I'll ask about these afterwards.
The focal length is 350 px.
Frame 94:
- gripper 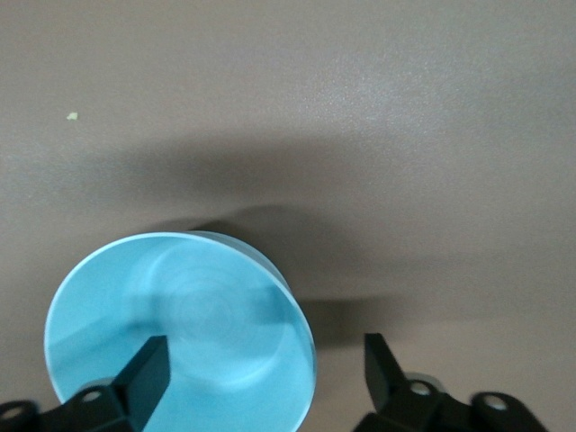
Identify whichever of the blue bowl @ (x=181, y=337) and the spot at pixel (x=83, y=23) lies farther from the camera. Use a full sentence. Measured from the camera, the farther of the blue bowl @ (x=181, y=337) and the spot at pixel (x=83, y=23) is the blue bowl @ (x=181, y=337).
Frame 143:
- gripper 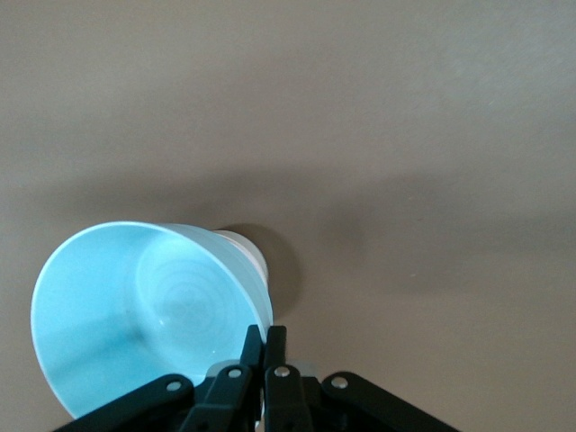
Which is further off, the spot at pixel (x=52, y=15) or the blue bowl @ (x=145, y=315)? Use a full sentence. Looking at the spot at pixel (x=52, y=15) and the blue bowl @ (x=145, y=315), the one further back is the spot at pixel (x=52, y=15).
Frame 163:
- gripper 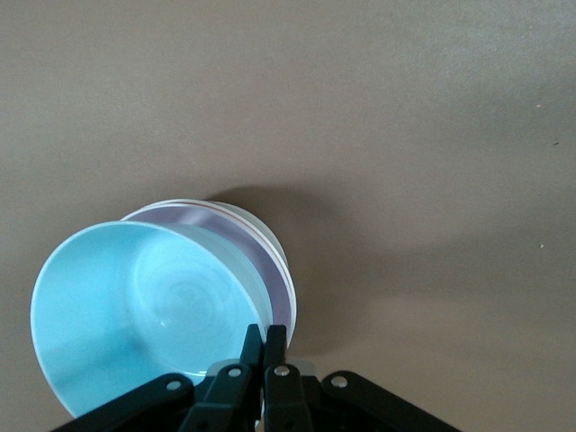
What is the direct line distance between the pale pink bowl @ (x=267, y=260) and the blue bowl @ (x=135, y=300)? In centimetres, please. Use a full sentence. The 3D distance between the pale pink bowl @ (x=267, y=260) and the blue bowl @ (x=135, y=300) comes to 8.6 cm.
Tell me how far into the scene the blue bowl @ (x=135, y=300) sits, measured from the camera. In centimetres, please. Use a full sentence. The distance from the camera to the blue bowl @ (x=135, y=300) is 20.2 cm.
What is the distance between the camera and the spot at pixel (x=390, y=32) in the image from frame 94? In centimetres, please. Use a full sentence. The spot at pixel (x=390, y=32) in the image from frame 94 appears at a camera distance of 16.0 cm.
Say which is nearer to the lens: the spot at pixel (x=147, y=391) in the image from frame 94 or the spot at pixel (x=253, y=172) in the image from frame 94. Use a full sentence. Depth-wise, of the spot at pixel (x=147, y=391) in the image from frame 94 and the spot at pixel (x=253, y=172) in the image from frame 94, the nearer is the spot at pixel (x=147, y=391) in the image from frame 94.
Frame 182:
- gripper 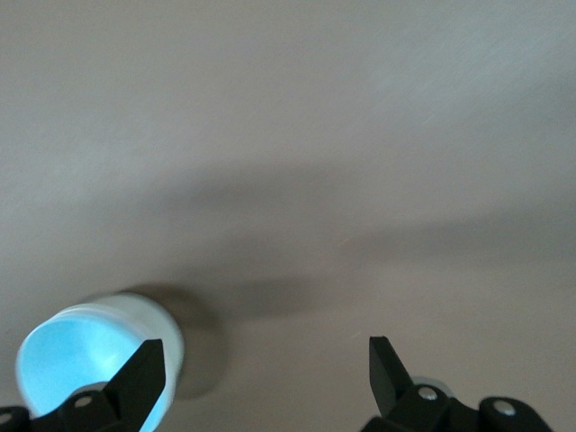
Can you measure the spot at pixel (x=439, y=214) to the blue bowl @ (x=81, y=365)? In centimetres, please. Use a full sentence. From the spot at pixel (x=439, y=214) to the blue bowl @ (x=81, y=365) it is 30.8 cm.
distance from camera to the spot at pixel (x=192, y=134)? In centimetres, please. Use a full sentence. Seen from the camera, the spot at pixel (x=192, y=134) lies at a depth of 26.8 cm.
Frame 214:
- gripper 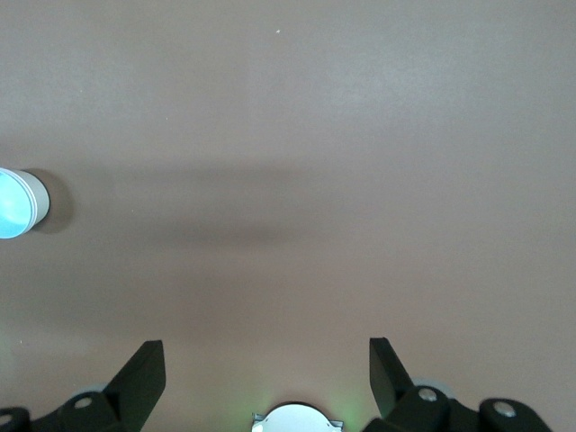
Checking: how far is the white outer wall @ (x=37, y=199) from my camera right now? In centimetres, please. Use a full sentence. The white outer wall @ (x=37, y=199) appears at a camera distance of 58.3 cm.
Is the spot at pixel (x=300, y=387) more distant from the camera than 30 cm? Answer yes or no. yes
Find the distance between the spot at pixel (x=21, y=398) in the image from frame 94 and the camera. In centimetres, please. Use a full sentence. In camera coordinates, the spot at pixel (x=21, y=398) in the image from frame 94 has a depth of 21.3 cm.
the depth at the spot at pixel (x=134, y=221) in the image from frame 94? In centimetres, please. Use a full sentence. Looking through the camera, the spot at pixel (x=134, y=221) in the image from frame 94 is about 18.5 cm away.
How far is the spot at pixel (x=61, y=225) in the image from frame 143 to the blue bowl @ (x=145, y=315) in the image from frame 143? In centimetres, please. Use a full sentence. The actual distance between the spot at pixel (x=61, y=225) in the image from frame 143 and the blue bowl @ (x=145, y=315) in the image from frame 143 is close to 28.9 cm.
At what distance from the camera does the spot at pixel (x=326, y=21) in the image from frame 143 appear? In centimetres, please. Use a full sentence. Looking through the camera, the spot at pixel (x=326, y=21) in the image from frame 143 is about 31.3 cm away.
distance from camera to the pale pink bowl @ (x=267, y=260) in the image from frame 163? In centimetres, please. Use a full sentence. The depth of the pale pink bowl @ (x=267, y=260) in the image from frame 163 is 18.2 cm.
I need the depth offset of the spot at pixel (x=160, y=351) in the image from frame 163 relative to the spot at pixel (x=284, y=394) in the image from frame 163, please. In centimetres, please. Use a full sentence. Compared with the spot at pixel (x=284, y=394) in the image from frame 163, the spot at pixel (x=160, y=351) in the image from frame 163 is farther from the lens by 10.4 cm.
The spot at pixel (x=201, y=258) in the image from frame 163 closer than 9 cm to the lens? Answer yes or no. no
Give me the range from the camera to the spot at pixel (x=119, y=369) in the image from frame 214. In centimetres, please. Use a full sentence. In camera coordinates, the spot at pixel (x=119, y=369) in the image from frame 214 has a depth of 71.3 cm.
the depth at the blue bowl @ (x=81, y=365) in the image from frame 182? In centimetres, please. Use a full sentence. The z-distance from the camera to the blue bowl @ (x=81, y=365) in the image from frame 182 is 28.3 cm.
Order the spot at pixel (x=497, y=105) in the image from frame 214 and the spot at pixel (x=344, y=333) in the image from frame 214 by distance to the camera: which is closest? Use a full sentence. Between the spot at pixel (x=497, y=105) in the image from frame 214 and the spot at pixel (x=344, y=333) in the image from frame 214, the one closer to the camera is the spot at pixel (x=497, y=105) in the image from frame 214.
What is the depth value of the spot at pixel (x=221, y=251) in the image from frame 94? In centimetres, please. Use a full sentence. The scene depth at the spot at pixel (x=221, y=251) in the image from frame 94 is 18.6 cm.
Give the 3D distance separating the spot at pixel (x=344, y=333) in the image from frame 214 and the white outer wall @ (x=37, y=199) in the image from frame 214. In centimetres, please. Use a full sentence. The real-world distance between the spot at pixel (x=344, y=333) in the image from frame 214 and the white outer wall @ (x=37, y=199) in the image from frame 214 is approximately 58.7 cm.
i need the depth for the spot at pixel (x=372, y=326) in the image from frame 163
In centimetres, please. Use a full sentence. Looking through the camera, the spot at pixel (x=372, y=326) in the image from frame 163 is about 22.9 cm away.
